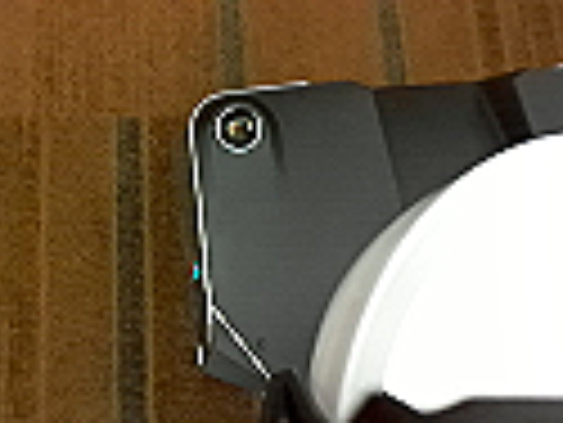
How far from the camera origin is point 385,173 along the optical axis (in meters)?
0.489

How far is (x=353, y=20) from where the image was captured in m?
0.844

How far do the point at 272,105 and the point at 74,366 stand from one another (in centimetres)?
53.4

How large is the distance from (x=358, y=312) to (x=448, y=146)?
0.463m

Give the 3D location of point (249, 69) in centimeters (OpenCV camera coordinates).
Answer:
(-6.1, -27.2, 78.1)

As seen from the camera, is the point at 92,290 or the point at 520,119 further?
the point at 92,290

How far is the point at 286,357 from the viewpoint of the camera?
42.2cm

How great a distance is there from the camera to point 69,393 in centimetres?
64.2

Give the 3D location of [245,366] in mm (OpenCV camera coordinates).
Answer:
(-37, 159, 416)

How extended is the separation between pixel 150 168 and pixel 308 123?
0.352m

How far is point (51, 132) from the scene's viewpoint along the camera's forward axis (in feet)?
2.261

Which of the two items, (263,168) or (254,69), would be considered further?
(254,69)

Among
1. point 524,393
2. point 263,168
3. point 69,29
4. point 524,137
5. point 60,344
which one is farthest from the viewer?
point 69,29

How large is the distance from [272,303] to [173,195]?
35.7 centimetres

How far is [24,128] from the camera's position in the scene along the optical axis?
0.681 metres

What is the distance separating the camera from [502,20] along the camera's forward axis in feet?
3.020

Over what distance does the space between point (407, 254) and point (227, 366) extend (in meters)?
0.338

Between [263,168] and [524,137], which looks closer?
[263,168]

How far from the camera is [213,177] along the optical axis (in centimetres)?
44.9

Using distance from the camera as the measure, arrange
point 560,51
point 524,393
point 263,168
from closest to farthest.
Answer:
point 524,393 → point 263,168 → point 560,51

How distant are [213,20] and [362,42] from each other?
0.300 meters

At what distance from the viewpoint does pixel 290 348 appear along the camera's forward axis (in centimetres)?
42.4

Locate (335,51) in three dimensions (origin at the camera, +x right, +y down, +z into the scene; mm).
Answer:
(105, -318, 825)
